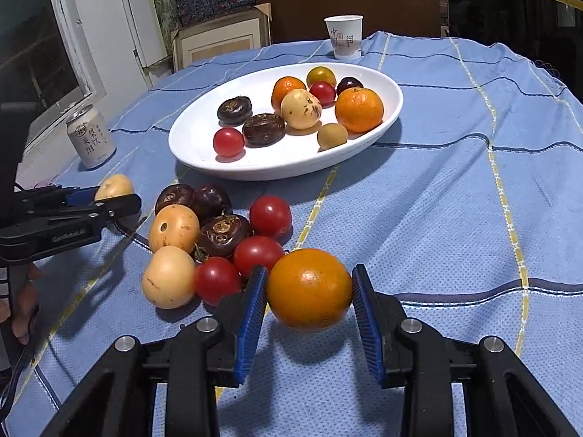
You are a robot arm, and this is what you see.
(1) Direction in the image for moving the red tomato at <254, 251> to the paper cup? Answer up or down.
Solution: Up
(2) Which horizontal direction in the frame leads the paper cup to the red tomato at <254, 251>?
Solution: Left
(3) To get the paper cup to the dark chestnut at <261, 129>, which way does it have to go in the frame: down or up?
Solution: Down
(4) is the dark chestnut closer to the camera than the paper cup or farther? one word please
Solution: Closer
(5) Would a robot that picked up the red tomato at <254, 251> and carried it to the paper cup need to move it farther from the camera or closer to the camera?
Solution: Farther
